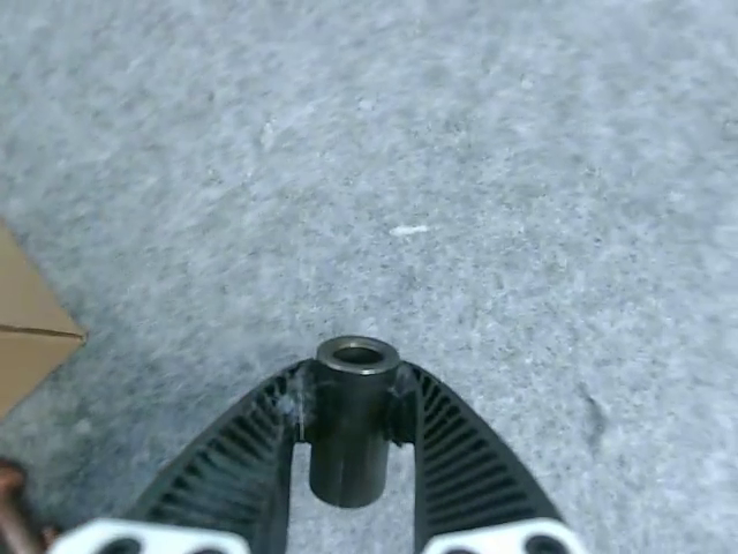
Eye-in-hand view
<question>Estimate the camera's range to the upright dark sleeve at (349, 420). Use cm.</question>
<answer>11.6</answer>
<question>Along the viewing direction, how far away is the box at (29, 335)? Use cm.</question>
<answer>16.5</answer>
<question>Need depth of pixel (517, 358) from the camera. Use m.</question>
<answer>0.173</answer>
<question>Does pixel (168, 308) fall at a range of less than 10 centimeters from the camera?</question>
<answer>no</answer>
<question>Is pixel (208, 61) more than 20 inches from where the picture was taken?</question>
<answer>no</answer>
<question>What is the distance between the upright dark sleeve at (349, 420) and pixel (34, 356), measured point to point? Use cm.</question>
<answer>12.3</answer>
